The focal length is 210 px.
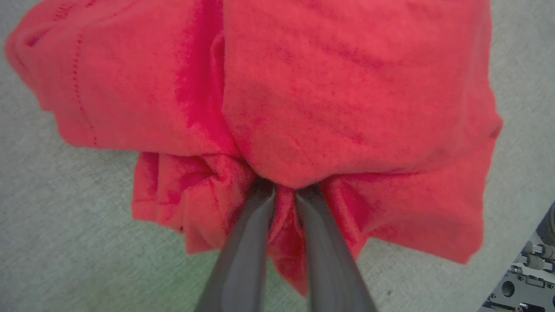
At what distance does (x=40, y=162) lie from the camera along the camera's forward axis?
0.304 feet

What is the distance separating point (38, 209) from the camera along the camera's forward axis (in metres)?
0.086

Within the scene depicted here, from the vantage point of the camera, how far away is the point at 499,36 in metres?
0.147

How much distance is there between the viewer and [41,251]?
8.1cm

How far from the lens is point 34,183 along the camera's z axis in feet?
0.301

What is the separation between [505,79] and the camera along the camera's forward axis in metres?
0.140

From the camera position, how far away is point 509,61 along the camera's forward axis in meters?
0.146

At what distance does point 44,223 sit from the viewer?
0.083 metres

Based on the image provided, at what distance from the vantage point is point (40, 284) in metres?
0.077
